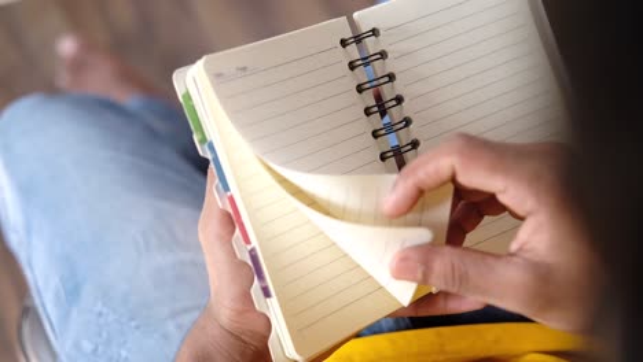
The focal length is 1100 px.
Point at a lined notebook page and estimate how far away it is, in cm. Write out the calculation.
Location: (298, 102)
Edges: (232, 50), (382, 170)
Apparent size = √((382 − 232)² + (170 − 50)²) = 192 px
Physical size ≈ 9.0 cm
Distance = focal length × physical size / apparent size = 1100 × 9.0 / 192 = 51.6 cm
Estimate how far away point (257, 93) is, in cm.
50.7
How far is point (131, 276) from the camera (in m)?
0.685
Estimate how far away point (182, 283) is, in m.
0.683
